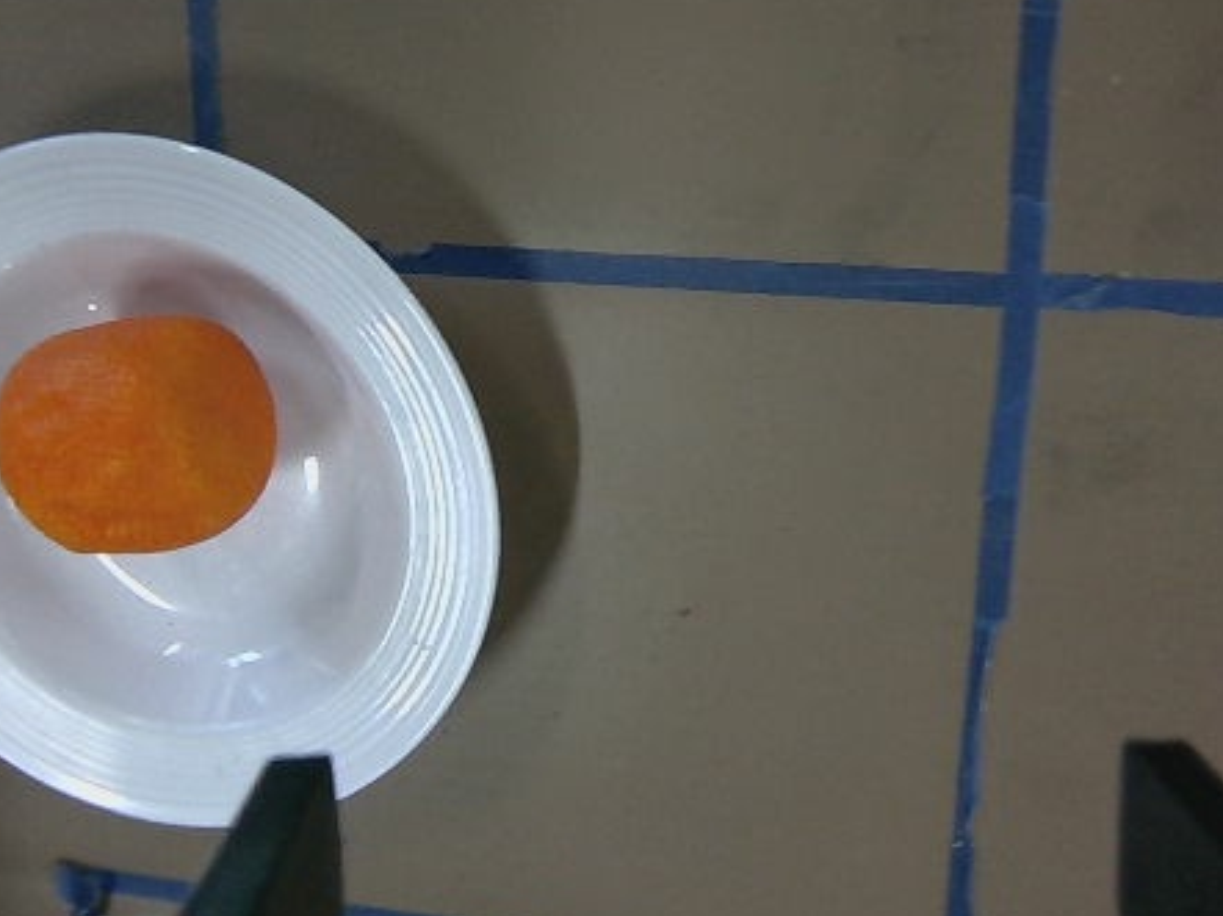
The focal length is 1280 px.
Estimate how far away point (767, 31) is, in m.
0.360
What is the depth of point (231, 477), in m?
0.364
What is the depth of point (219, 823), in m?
0.417
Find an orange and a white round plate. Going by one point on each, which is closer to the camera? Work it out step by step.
Orange: pixel (136, 422), depth ~ 34.6 cm
White round plate: pixel (142, 679), depth ~ 42.8 cm
Depths: 34.6 < 42.8
Answer: orange
